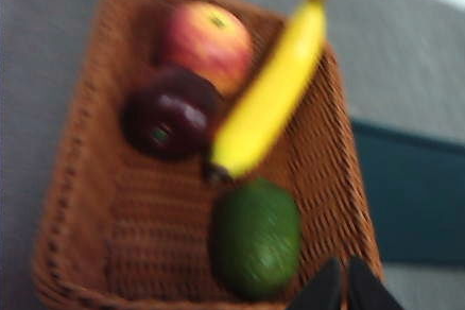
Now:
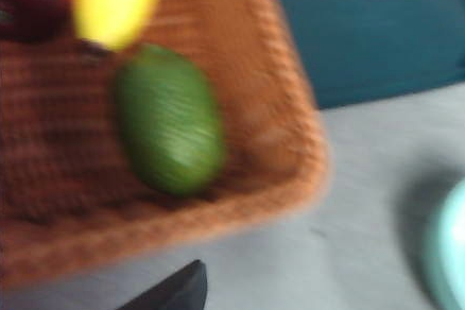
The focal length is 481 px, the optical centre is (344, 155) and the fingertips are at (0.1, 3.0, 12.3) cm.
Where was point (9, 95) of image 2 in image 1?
[140, 196]
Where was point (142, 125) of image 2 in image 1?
[243, 229]
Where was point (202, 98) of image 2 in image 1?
[292, 218]
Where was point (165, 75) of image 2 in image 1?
[269, 195]
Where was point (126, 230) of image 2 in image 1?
[194, 309]
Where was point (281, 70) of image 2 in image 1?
[353, 211]
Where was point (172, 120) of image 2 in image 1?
[268, 228]
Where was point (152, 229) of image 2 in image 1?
out of view
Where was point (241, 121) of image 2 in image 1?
[309, 252]
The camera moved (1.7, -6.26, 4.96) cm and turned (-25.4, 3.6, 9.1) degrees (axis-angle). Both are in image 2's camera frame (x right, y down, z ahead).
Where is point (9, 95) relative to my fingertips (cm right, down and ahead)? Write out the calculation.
Same point in image 1: (140, 196)
Lens distortion: small
Without the rotation = (140, 196) rotated by (25.4, -3.6, -9.1) degrees = (84, 12)
Shift in y = 12 − 95 = -83 px
Pixels from centre = 12 − 155 = -143 px
Depth = (focal length × move down − pixels from centre × move ahead) / shift = (481 × (-6.26) − (-143) × 4.96) / (-83) = (-3011.06 − (-709.28)) / (-83) = -2301.78 / (-83) = 27.7 cm
Right of the camera = (x − centre x) × depth / focal length = (9 − 344) × 27.7 / 481 = -19.3 cm
Down from the camera = (y − centre y) × depth / focal length = (95 − 155) × 27.7 / 481 = -3.5 cm
From the fingertips = (right, down, depth) − fingertips = (-19.3, -3.5, 27.7) − (0.1, 3.0, 12.3) = (-19.4, -6.5, 15.4) cm
Would the fingertips close on that exact spot? no
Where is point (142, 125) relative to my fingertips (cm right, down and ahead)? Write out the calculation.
Same point in image 1: (243, 229)
Lens distortion: small
Without the rotation = (243, 229) rotated by (25.4, -3.6, -9.1) degrees = (204, 30)
Shift in y = 30 − 125 = -95 px
Pixels from centre = 30 − 155 = -125 px
Depth = (focal length × move down − pixels from centre × move ahead) / shift = (481 × (-6.26) − (-125) × 4.96) / (-95) = (-3011.06 − (-620)) / (-95) = -2391.06 / (-95) = 25.2 cm
Right of the camera = (x − centre x) × depth / focal length = (142 − 344) × 25.2 / 481 = -10.6 cm
Down from the camera = (y − centre y) × depth / focal length = (125 − 155) × 25.2 / 481 = -1.6 cm
From the fingertips = (right, down, depth) − fingertips = (-10.6, -1.6, 25.2) − (0.1, 3.0, 12.3) = (-10.7, -4.6, 12.9) cm
Would the fingertips close on that exact spot? no
